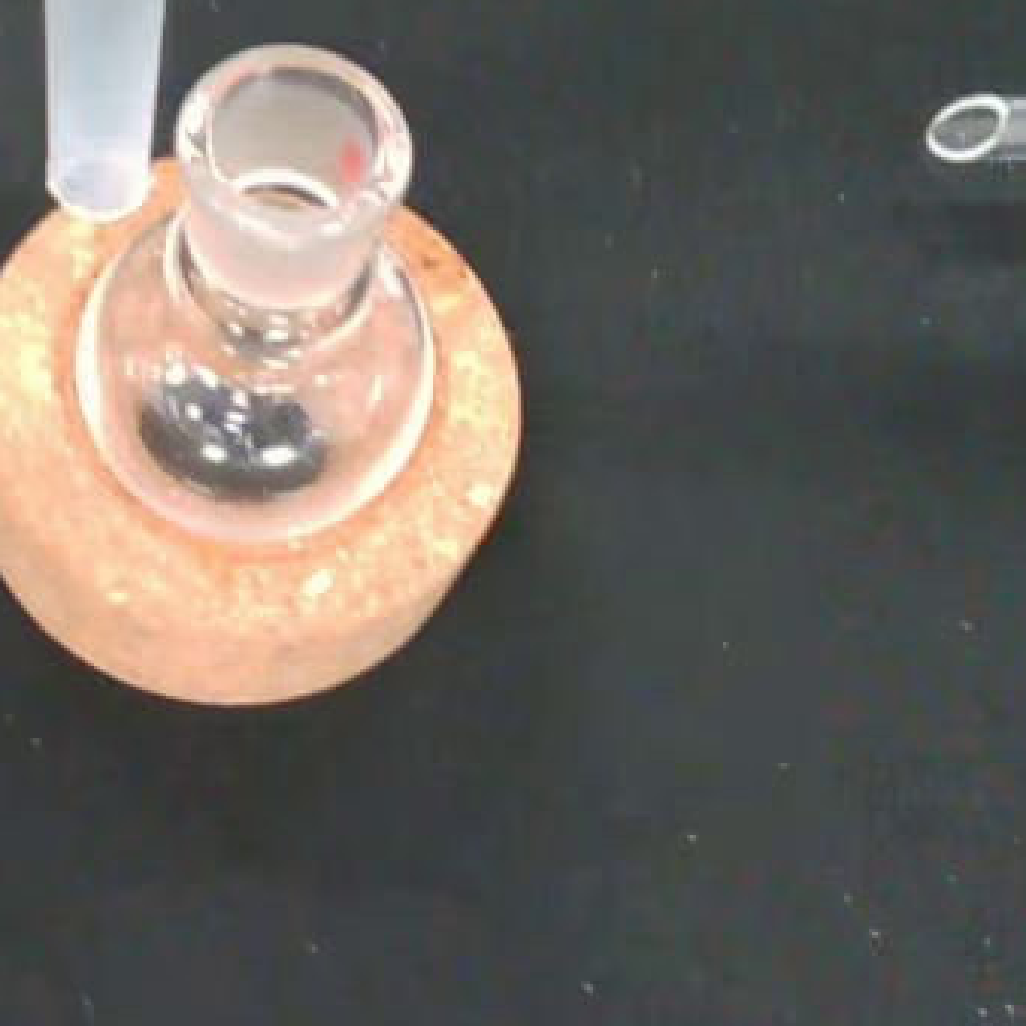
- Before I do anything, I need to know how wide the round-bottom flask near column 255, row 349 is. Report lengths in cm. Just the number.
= 4.4
